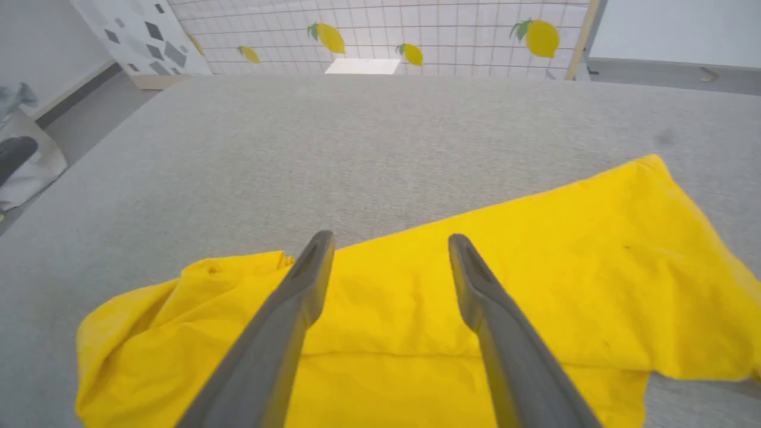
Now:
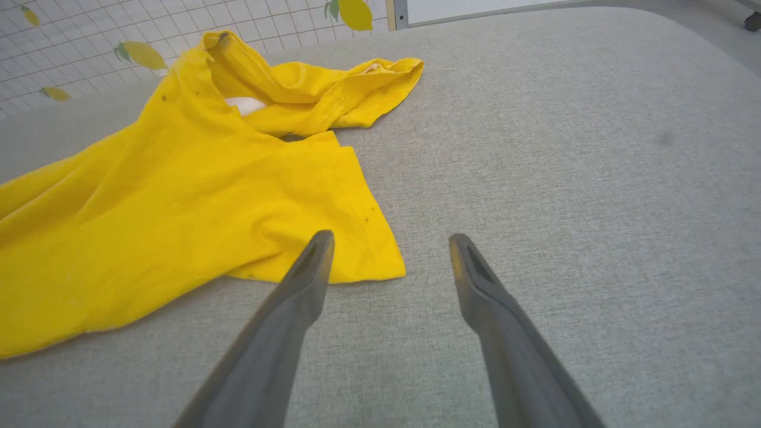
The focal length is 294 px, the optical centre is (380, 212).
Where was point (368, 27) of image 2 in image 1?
[550, 55]
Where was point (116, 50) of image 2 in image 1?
[309, 28]
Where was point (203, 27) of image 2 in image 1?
[390, 24]
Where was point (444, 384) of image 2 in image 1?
out of view
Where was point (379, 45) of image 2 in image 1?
[618, 102]
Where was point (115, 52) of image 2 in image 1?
[308, 30]
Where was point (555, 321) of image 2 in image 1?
out of view
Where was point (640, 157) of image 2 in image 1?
out of view
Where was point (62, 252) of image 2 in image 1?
hidden
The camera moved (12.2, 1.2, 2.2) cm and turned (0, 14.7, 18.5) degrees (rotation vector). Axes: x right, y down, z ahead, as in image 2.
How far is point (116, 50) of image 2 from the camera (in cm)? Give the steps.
Same point in image 1: (309, 28)
Lens distortion: too large to triangulate
Depth by eye ≈ 76.8 cm
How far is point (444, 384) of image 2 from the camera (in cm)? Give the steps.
Same point in image 1: out of view, so can't triangulate
Depth by eye ≈ 14.6 cm
